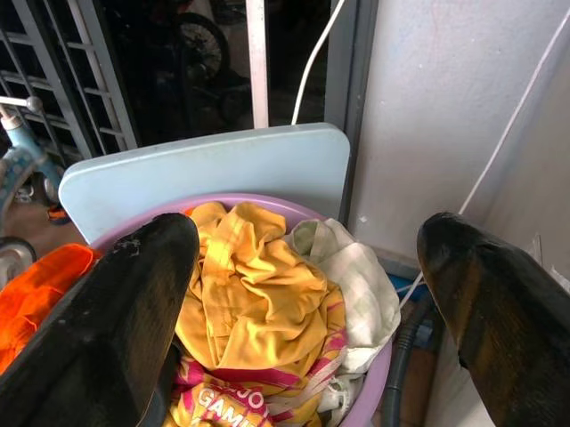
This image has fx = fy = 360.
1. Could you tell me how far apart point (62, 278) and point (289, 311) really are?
20.7 cm
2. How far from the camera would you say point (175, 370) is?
23.9 cm
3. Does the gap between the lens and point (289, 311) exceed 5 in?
yes
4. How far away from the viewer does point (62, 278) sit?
31.3 cm
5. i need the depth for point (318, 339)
27.2 cm
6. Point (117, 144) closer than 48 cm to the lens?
no
